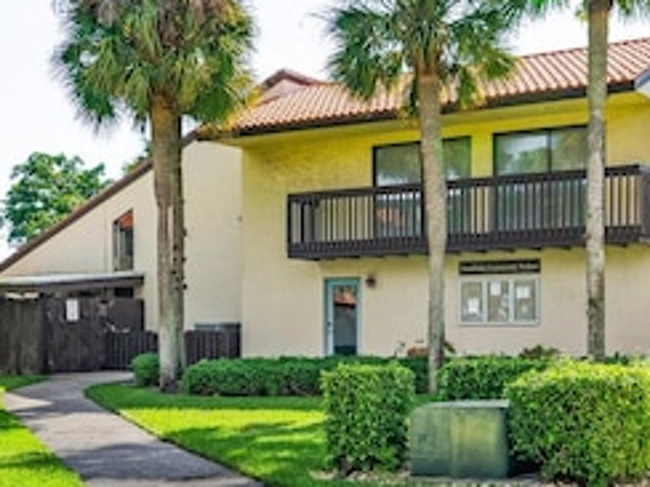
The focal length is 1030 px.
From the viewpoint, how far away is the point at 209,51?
21.5 metres

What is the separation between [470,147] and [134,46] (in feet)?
25.1

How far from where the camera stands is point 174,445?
1384 centimetres

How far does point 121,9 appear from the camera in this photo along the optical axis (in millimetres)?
21267

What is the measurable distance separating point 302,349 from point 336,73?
847 centimetres

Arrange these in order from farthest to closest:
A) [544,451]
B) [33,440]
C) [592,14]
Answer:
[592,14], [33,440], [544,451]

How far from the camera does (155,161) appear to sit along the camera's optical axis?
73.5ft

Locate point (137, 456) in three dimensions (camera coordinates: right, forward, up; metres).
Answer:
(-2.34, 12.87, -2.68)

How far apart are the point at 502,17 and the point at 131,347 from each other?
51.9 feet

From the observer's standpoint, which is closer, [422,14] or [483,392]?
[483,392]

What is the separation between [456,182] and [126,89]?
23.2ft

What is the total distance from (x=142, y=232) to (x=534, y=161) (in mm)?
13205

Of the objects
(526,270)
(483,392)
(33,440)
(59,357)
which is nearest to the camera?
(483,392)

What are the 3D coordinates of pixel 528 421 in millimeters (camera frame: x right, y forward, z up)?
(1991, 9836, -1741)

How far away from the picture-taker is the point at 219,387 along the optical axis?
21065 mm

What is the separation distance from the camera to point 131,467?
39.3 ft

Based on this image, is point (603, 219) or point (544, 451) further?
point (603, 219)

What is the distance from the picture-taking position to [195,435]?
565 inches

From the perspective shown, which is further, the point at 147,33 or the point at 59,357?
the point at 59,357

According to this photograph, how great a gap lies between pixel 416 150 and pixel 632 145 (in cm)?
511

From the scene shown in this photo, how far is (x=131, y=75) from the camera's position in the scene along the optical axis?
2120 cm

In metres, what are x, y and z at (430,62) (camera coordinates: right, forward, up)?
(1.94, 19.07, 3.28)

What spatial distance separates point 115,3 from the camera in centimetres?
2130
